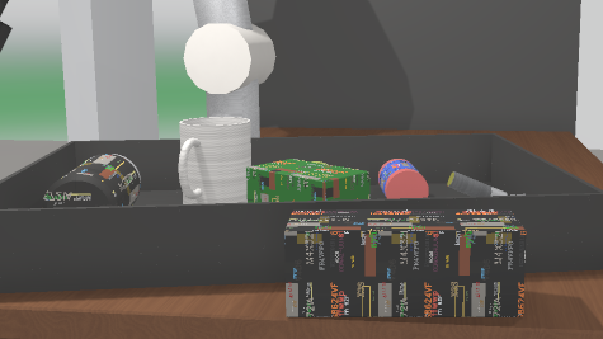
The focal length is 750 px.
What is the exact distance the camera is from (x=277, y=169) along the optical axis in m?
0.832

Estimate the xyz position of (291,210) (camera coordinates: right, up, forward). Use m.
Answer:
(-0.009, -0.037, 0.689)

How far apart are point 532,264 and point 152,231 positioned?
0.353 meters

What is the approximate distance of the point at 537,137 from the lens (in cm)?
151.7

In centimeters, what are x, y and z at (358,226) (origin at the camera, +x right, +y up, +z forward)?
(4.6, -4.6, 60.9)

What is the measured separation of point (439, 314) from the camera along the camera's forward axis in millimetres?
606

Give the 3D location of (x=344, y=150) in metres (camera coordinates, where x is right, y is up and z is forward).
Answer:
(0.062, 0.027, 1.079)

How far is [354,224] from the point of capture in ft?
2.024

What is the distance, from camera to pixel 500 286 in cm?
59.7

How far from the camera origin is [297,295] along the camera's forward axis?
613mm

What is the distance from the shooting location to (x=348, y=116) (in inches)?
66.45

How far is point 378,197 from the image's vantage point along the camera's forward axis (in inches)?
39.88

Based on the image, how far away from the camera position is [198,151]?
933 mm
